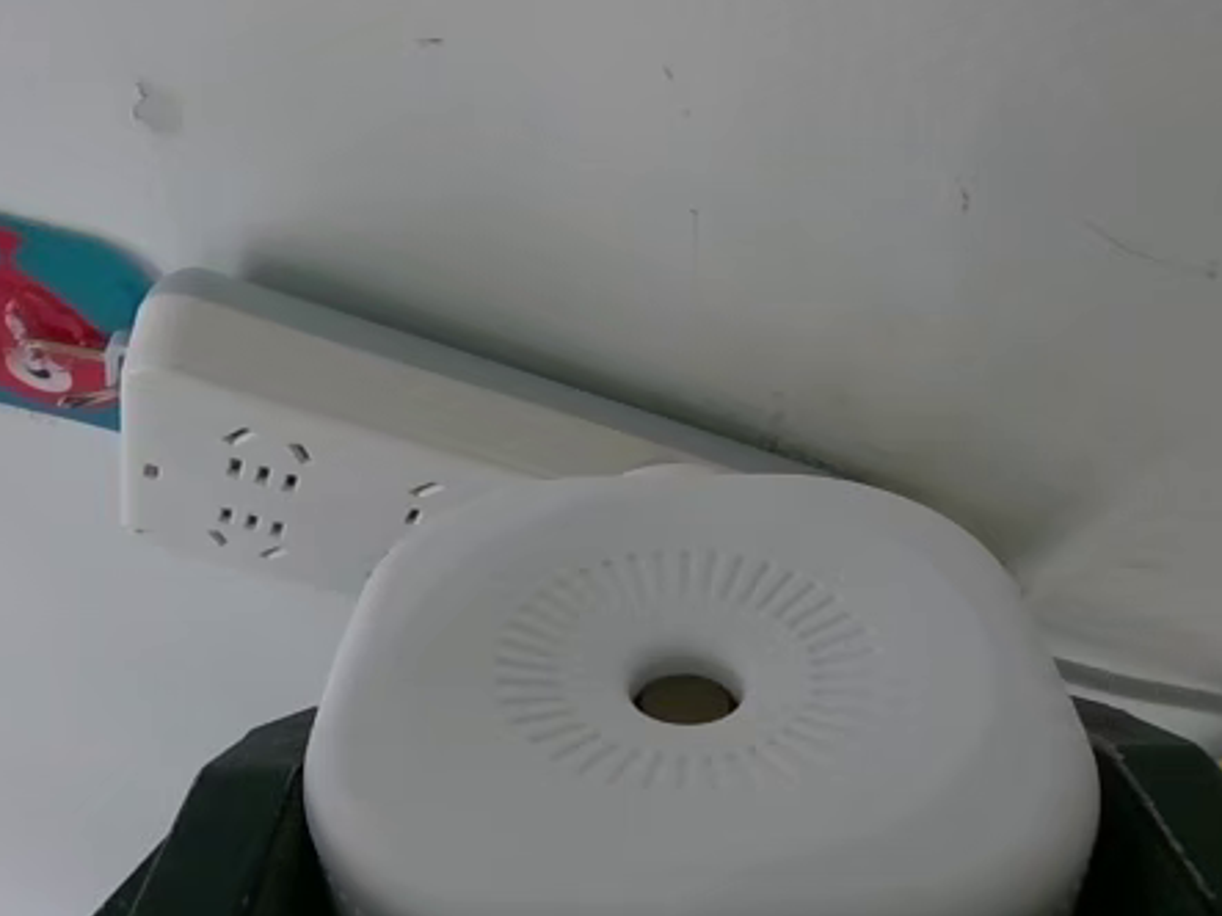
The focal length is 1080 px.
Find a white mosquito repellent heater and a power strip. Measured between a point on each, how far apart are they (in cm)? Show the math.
White mosquito repellent heater: pixel (699, 779), depth ≈ 7.2 cm
Power strip: pixel (293, 431), depth ≈ 22.2 cm
Gap across the image ≈ 8.2 cm
Depth gap = 22.2 − 7.2 = 15.0 cm
Distance = √(gap across the image² + depth gap²) = √(8.2² + 15.0²) = 17.1 cm
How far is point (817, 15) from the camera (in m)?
0.165
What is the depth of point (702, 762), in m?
0.073
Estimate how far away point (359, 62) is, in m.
0.181
